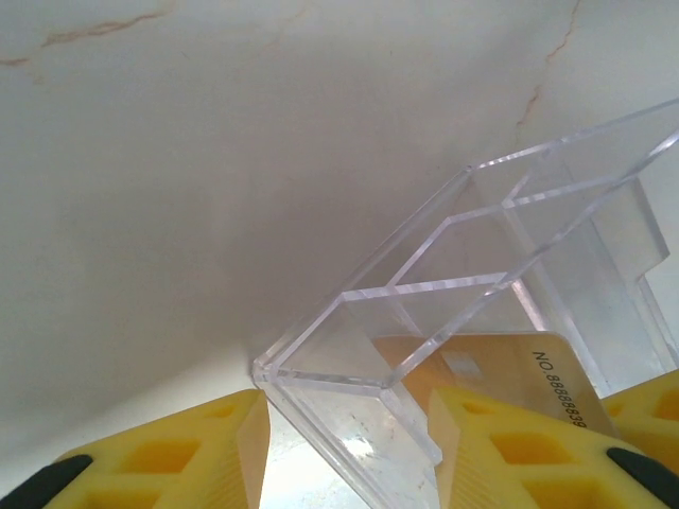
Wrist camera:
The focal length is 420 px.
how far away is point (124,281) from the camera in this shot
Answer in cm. Depth: 9.8 centimetres.
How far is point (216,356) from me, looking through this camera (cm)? Roughly 10.8 centimetres from the viewpoint.
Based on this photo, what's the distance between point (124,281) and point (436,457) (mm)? ~80 millimetres
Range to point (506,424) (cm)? Maybe 7.1 centimetres.
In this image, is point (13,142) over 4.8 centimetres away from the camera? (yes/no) yes
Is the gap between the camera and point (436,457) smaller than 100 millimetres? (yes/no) yes
